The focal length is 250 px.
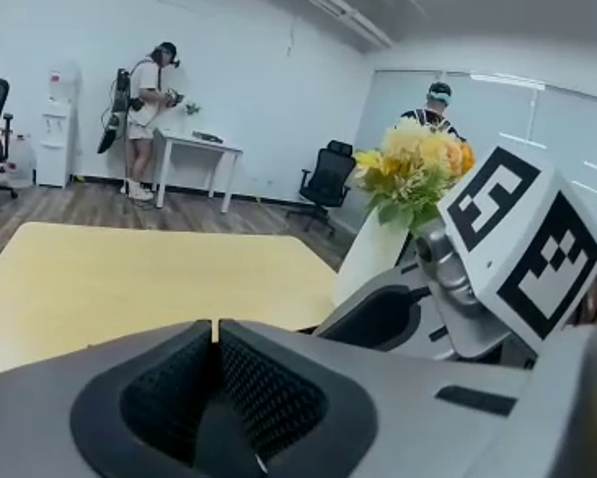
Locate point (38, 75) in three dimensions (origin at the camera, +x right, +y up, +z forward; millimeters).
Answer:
(-2284, 1505, 1113)

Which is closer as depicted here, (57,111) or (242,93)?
(57,111)

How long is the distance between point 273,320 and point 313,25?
3.685 meters

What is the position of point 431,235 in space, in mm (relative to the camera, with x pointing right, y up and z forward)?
(84, 1, 158)

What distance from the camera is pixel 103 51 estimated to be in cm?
141.8

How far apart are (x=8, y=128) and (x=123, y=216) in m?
1.239

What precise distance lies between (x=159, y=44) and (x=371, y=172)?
2.690m

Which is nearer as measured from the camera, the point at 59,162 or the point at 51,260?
the point at 51,260

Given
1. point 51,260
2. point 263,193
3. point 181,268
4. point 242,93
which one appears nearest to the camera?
point 51,260

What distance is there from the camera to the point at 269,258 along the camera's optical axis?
0.501 m

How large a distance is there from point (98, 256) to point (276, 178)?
3.197 meters

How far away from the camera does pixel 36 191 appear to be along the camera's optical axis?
4.414 ft

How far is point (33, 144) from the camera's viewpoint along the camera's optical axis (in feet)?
4.171

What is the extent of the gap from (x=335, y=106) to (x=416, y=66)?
124.6 cm

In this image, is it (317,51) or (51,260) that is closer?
(51,260)

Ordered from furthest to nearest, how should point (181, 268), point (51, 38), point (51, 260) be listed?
point (51, 38) > point (181, 268) > point (51, 260)

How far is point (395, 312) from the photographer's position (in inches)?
7.48

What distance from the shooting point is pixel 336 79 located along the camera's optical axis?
319.4 centimetres

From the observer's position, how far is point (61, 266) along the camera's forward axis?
0.760 feet

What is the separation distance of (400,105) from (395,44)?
949mm

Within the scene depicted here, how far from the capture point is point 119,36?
4.737 ft

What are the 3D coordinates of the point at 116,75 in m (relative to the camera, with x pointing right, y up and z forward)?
(-1.659, 1.592, 1.611)

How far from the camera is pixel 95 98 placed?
5.200 feet
